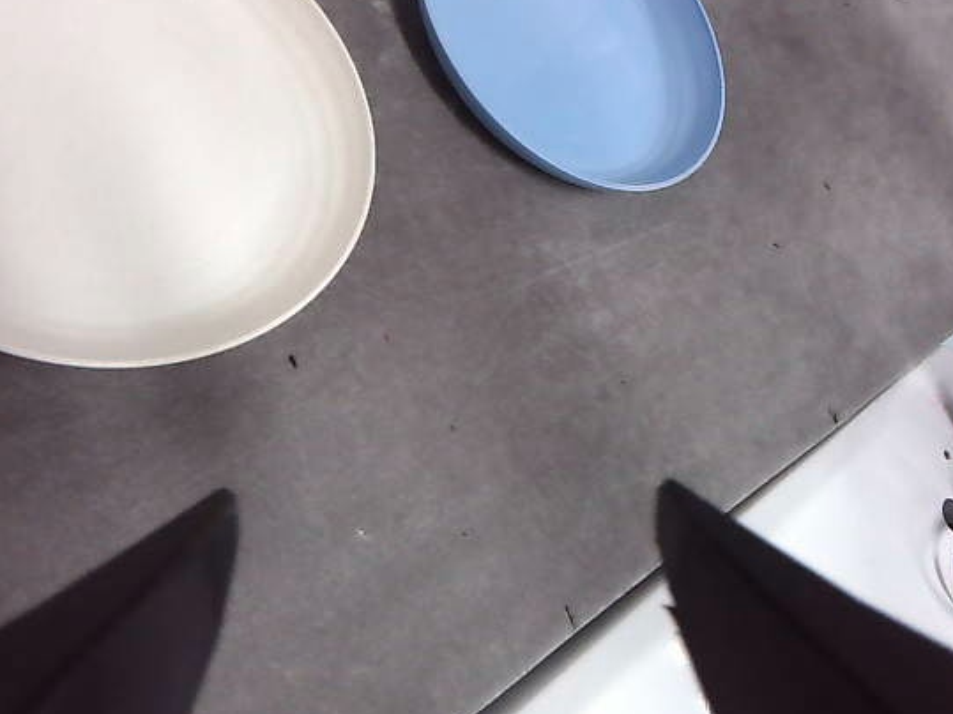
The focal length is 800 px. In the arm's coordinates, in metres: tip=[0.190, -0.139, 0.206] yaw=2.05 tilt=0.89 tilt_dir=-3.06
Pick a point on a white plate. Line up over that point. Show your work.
White plate: pixel (92, 121)
Going straight down, the gripper lands at: (217, 612)
Offset right in the image ≈ -0.071 m
Offset up in the image ≈ 0.174 m
Image right, in the arm's axes = (cos(yaw), sin(yaw)) = (cos(2.05), sin(2.05)) = (-0.461, 0.887)
Image up, in the arm's axes = (-sin(yaw), cos(yaw)) = (-0.887, -0.461)
Move = offset right × image right + offset up × image up = -0.071 × (-0.461, 0.887) + 0.174 × (-0.887, -0.461) = (-0.122, -0.143) m
Target = tip + move = (0.190, -0.139) + (-0.122, -0.143) = (0.068, -0.282) m
Distance to move = √((-0.122)² + (-0.143)²) = 0.188 m
Already lined up (within 0.02 m)? 0.188 ≥ 0.02, so no
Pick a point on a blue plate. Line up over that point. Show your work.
Blue plate: pixel (570, 32)
Going straight down, the gripper lands at: (217, 612)
Offset right in the image ≈ 0.157 m
Offset up in the image ≈ 0.313 m
Image right, in the arm's axes = (cos(yaw), sin(yaw)) = (cos(2.05), sin(2.05)) = (-0.461, 0.887)
Image up, in the arm's axes = (-sin(yaw), cos(yaw)) = (-0.887, -0.461)
Move = offset right × image right + offset up × image up = 0.157 × (-0.461, 0.887) + 0.313 × (-0.887, -0.461) = (-0.350, -0.005) m
Target = tip + move = (0.190, -0.139) + (-0.350, -0.005) = (-0.160, -0.144) m
Distance to move = √((-0.350)² + (-0.005)²) = 0.350 m
Already lined up (within 0.02 m)? 0.350 ≥ 0.02, so no
